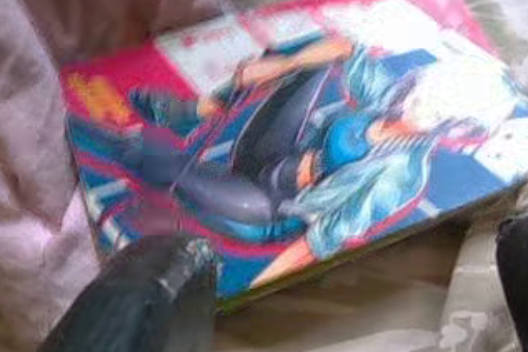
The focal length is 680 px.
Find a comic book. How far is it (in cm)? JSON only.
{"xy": [302, 132], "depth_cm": 32.9}
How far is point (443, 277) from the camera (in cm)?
30.7
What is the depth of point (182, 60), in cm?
34.8
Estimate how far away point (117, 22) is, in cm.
34.9
